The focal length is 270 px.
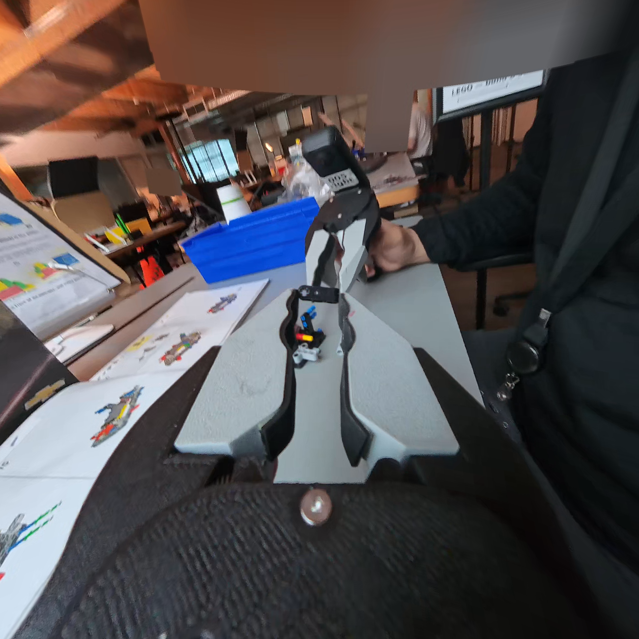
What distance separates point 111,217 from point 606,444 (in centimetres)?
245.6

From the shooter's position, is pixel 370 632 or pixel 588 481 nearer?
pixel 370 632

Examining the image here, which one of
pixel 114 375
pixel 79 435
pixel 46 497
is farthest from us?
pixel 114 375

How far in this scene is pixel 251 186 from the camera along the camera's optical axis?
339.5cm

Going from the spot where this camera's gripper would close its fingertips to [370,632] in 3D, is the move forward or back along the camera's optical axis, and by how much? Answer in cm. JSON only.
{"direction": "back", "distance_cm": 11.5}

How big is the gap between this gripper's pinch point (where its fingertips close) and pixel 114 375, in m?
0.353

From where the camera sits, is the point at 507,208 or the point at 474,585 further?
the point at 507,208

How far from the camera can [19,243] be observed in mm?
446

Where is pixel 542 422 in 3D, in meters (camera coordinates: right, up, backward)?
(0.184, -0.085, -0.222)

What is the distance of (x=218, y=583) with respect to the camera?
0.041 m

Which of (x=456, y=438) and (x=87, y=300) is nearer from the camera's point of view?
(x=456, y=438)

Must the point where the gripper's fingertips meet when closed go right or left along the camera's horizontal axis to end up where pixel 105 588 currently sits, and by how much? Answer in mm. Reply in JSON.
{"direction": "left", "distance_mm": 32}

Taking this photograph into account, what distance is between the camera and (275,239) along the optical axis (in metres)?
0.554

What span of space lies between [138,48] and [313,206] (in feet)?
17.525

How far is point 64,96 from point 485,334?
21.503 ft

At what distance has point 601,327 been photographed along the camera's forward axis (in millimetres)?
180

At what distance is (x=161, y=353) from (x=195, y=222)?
3.391 metres

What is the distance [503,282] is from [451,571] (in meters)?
1.772

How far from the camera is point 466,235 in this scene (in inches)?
15.15

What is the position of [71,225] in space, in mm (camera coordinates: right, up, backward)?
(-1497, 566, -1620)

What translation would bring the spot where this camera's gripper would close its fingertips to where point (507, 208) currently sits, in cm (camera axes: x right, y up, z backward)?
(26.0, 13.9, -21.7)

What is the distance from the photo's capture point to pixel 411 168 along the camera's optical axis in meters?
0.885

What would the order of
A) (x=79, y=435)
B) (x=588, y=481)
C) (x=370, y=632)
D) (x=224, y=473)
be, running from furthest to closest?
1. (x=79, y=435)
2. (x=588, y=481)
3. (x=224, y=473)
4. (x=370, y=632)

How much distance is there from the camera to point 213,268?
0.605m

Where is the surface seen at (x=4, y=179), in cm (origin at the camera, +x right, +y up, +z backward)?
(-578.5, 257.9, -492.8)

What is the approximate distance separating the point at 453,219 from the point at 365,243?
0.603 feet

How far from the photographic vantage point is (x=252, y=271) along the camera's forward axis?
604 millimetres
